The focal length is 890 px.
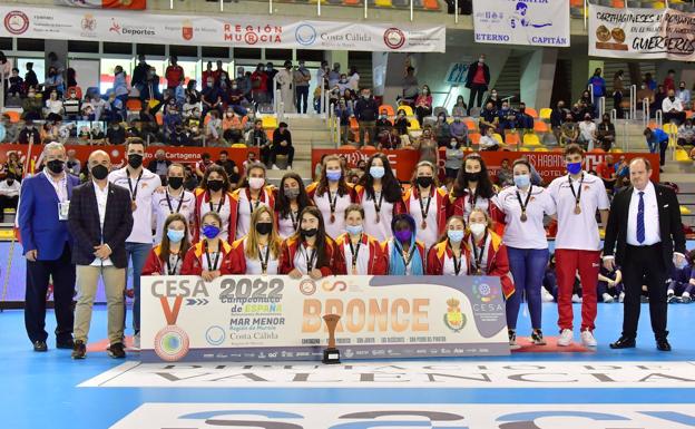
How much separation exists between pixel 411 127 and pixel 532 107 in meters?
8.38

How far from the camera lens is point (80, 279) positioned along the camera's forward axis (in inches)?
344

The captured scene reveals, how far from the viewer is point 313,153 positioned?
2170 cm

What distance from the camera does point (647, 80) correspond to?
2908 centimetres

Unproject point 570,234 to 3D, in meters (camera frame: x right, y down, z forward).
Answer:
(2.44, 0.22, 9.74)

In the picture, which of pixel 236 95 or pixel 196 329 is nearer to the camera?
pixel 196 329

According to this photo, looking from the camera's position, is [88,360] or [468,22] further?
[468,22]

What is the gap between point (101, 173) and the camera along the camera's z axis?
349 inches

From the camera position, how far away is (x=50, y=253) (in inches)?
367

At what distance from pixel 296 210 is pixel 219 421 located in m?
4.09

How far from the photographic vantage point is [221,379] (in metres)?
7.43

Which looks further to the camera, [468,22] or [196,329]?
[468,22]

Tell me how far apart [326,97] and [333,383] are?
1813 cm

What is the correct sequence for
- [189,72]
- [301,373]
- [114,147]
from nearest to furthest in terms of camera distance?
[301,373], [114,147], [189,72]

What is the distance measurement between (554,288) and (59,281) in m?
9.57

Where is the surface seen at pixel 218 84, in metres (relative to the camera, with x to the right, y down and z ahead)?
(-3.57, -3.62, 24.80)

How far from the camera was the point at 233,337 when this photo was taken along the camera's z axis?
851cm

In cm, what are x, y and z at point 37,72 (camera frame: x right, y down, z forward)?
(-1087, -496, 3128)

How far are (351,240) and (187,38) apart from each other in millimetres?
16390

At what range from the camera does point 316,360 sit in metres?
8.53

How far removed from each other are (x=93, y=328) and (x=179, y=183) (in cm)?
321

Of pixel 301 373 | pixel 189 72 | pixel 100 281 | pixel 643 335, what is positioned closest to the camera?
pixel 301 373

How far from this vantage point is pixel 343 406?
20.4ft
